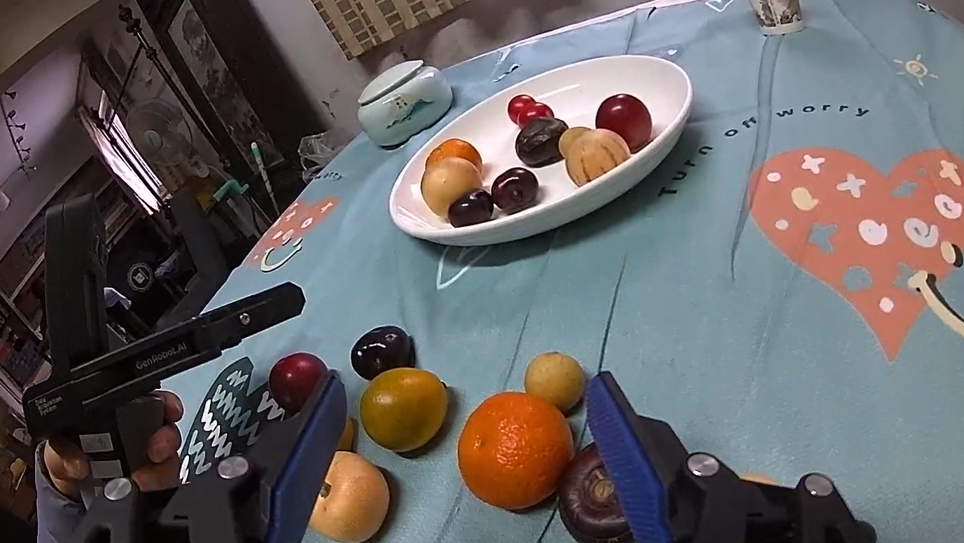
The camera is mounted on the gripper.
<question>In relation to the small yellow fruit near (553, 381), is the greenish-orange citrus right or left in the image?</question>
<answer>left</answer>
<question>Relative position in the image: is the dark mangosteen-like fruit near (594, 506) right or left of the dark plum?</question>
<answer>right</answer>
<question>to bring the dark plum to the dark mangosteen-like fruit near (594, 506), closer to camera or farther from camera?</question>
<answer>closer</answer>
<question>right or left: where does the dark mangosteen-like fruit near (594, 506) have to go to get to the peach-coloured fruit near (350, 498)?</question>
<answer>left</answer>
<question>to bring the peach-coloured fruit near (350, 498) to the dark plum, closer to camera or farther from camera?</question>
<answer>farther</answer>
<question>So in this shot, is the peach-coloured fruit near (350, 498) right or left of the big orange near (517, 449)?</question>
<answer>left</answer>
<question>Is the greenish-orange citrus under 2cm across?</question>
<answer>no</answer>
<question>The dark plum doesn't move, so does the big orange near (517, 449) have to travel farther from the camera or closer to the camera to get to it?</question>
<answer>farther</answer>
